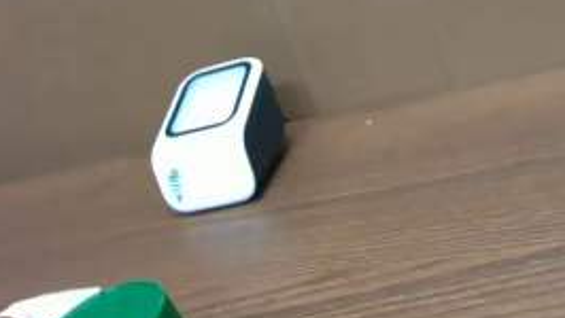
### Work out how far pixel <22, 280> is from pixel <323, 291>. (Unit: centimetres) Return JSON.
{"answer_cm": 32.0}

### Need depth of pixel <22, 280> from the camera. (Unit: centimetres) Return JSON.
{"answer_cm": 65.2}

### What's the distance between pixel <343, 64> and pixel <385, 81>? (Unit: centimetres) Return JSON.
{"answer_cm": 4.5}

### Between pixel <153, 34> and pixel <557, 136>, how far is it? (Unit: centimetres) Return JSON.
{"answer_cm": 43.9}

### Seen from the camera, which is farther off, pixel <153, 34> or pixel <557, 136>? Return JSON.
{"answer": "pixel <153, 34>"}

### What distance is pixel <323, 291> from the camera at? (Unit: centimetres) Return JSON.
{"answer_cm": 44.5}

### Could you estimate how far pixel <536, 56> is from the camera? (Unit: centimetres) Return JSON.
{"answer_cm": 59.0}

### What depth would a depth sensor at the camera report for pixel <343, 64>? (Unit: centimetres) Return JSON.
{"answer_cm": 67.6}

